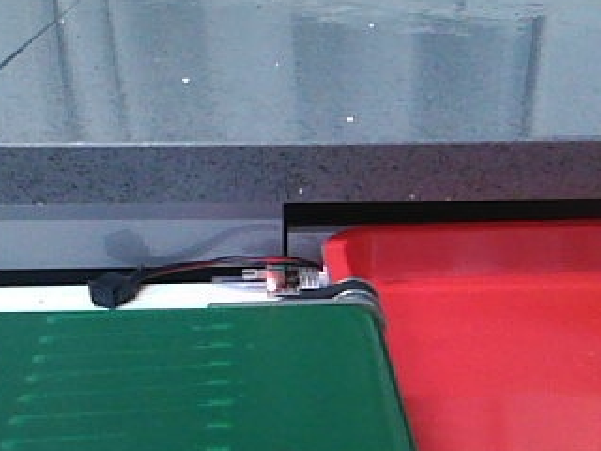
How much farther away does point (598, 168) sit than point (143, 391)? Measure in cm. No need to be exact. Digits only.
=> 22
By what amount is point (581, 124) deeper than point (121, 425)? Measure in cm. No need to be exact. Digits only.
=> 26
what is distance of point (331, 237) to the camera
Measure in cm. No need to be exact. Digits only.
=> 58
